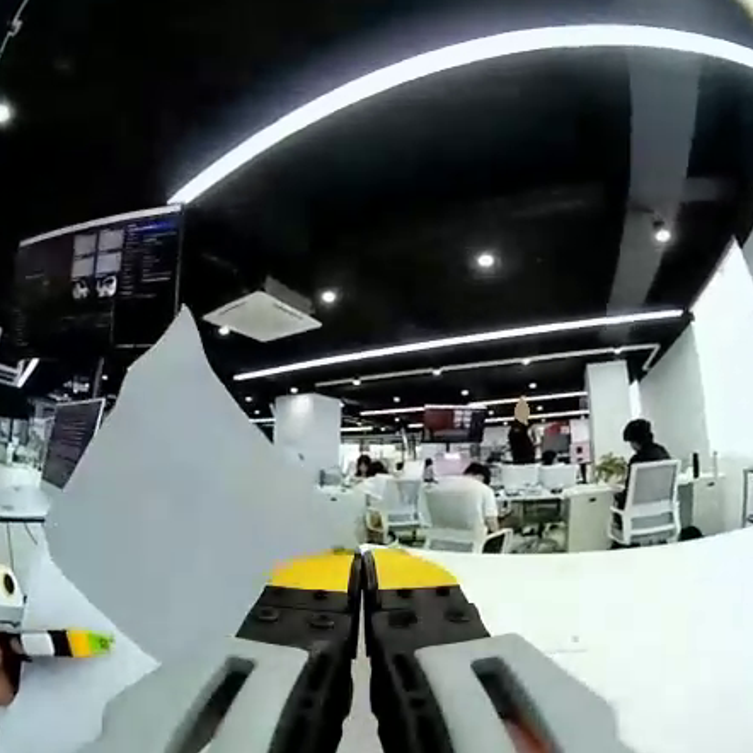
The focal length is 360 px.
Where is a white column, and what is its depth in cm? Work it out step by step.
Pixel: (310, 418)
Opposite edges: (307, 394), (307, 469)
Size in the image = 469 - 394 = 75 px
Actual size: about 116.1 cm
Depth = focal length * actual size / size in the image = 360 * 116.1 / 75 = 557.3 cm
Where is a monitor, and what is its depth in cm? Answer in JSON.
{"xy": [94, 283], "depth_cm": 66.6}
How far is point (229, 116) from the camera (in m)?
1.621
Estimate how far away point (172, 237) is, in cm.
67.8
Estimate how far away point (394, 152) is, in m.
1.982
